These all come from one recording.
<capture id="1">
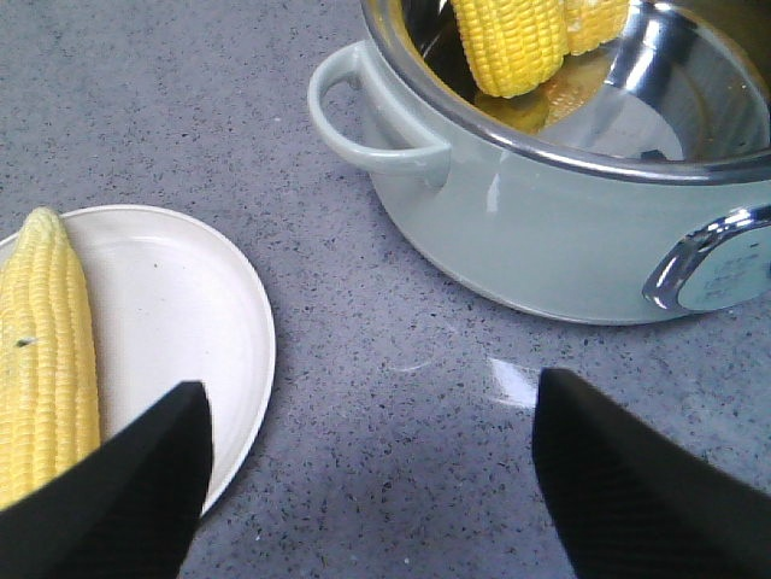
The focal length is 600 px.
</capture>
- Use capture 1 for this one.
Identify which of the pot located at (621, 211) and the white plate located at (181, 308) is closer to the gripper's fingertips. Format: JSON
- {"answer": "pot"}
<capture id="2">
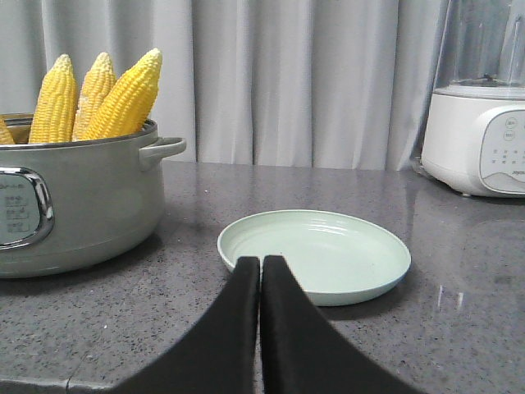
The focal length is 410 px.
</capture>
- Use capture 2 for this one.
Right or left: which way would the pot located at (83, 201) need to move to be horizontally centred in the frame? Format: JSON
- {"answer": "right"}
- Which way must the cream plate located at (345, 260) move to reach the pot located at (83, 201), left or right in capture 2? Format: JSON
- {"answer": "left"}
